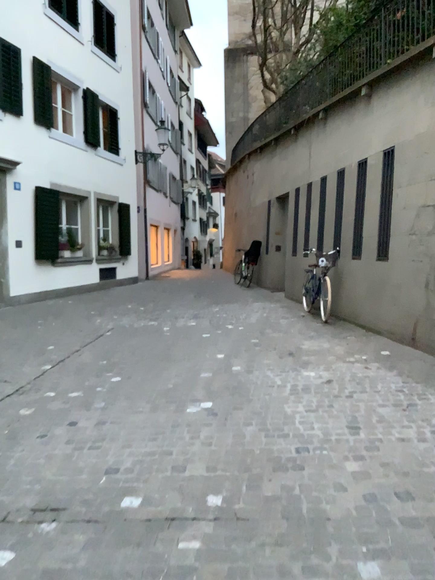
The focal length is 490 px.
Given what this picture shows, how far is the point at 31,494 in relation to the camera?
106 inches

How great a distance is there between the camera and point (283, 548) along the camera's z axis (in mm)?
2105

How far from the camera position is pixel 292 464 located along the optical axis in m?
2.89

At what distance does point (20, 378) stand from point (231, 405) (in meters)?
2.33

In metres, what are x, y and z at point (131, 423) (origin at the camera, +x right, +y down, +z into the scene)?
(-0.64, 1.06, 3.68)

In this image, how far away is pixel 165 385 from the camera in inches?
184

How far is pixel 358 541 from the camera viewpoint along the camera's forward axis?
7.01ft

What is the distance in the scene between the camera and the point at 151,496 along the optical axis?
259 centimetres

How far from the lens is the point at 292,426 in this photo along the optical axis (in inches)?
138

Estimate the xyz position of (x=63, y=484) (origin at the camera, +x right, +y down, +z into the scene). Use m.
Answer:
(-0.87, 1.14, 2.77)

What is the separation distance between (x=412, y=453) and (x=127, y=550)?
1812mm

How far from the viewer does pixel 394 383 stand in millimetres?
4441

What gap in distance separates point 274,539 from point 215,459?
869mm

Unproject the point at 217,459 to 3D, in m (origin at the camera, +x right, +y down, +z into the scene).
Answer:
(0.01, 1.08, 3.00)

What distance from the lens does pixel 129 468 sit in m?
2.93
